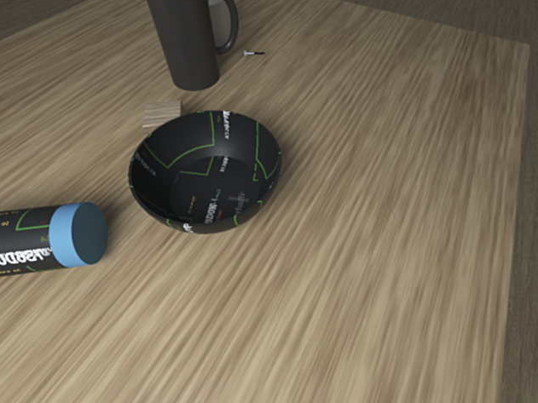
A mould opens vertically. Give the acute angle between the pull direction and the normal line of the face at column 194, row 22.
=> 90 degrees
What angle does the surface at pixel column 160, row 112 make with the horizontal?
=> 0 degrees
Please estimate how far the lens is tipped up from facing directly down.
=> 33 degrees
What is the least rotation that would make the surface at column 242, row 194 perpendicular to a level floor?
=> 90 degrees
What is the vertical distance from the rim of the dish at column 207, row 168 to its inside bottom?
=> 4.3 cm
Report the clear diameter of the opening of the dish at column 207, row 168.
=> 12.4 cm
